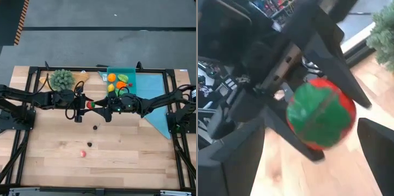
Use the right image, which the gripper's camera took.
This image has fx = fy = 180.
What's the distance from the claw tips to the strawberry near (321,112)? Roughly 13 mm
